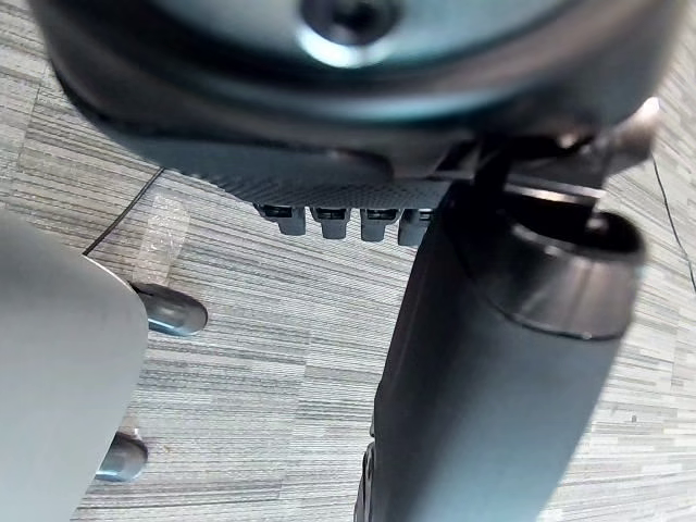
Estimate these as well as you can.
How far does pixel [159, 398] lie from the point of view of this shot? Report lengths in inches.
Answer:
20.5 in
Work out how far pixel [404, 312] is from the camera's viewpoint. Report lengths in inches.
Answer:
2.7 in
Tell me by how much pixel [85, 244] is farther from the camera than pixel [505, 343]. Report lengths in inches.
Answer:
17.1 in
If I'm looking through this camera, how far away is pixel [385, 437]? Report lengths in inches.
Answer:
2.6 in
Tell me which of pixel [660, 161] and pixel [250, 226] is more distant from the lens.
Answer:
Pixel [660, 161]
what is distance between pixel [385, 437] and pixel [505, 343]
Report lengths in inches.
Answer:
1.3 in
